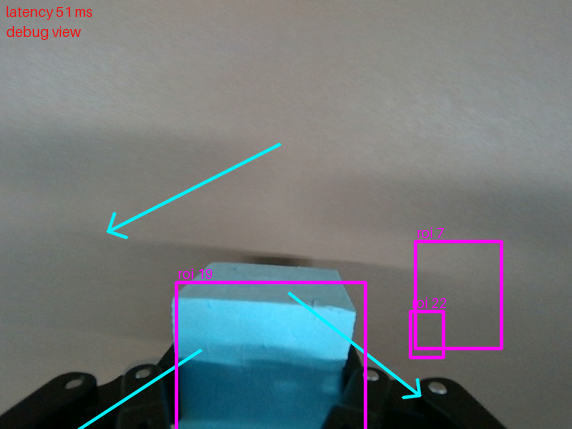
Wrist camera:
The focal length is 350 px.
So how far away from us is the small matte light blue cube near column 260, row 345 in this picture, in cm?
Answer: 12.8
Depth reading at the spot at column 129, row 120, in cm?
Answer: 18.5
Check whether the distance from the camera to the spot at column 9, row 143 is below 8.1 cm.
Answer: No
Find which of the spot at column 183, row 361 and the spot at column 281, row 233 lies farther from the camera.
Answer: spot at column 281, row 233
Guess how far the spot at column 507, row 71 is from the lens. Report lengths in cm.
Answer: 17.9
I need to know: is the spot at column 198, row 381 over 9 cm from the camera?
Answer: Yes
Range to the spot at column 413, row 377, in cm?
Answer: 21.3
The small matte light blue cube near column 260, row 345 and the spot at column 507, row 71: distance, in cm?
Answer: 18.0
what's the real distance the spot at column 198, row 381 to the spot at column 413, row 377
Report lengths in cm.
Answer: 14.4
